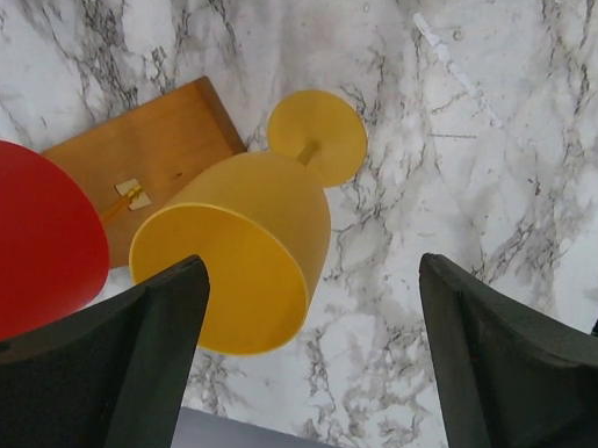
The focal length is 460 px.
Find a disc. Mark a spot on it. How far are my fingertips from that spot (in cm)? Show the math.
Where the fingertips would meet: pixel (313, 264), depth ≈ 14.9 cm
Disc: pixel (316, 127), depth ≈ 32.5 cm
Ahead = object depth − fingertip depth = 32.5 − 14.9 = 17.6 cm
Right of the fingertips ≈ -0.6 cm
Down from the fingertips ≈ -7.6 cm
Total distance = √(ahead² + right² + down²) = √(17.6² + (-0.6)² + (-7.6)²) = 19.2 cm
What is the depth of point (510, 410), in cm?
7.7
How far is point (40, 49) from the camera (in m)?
0.347
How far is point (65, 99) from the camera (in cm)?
36.4
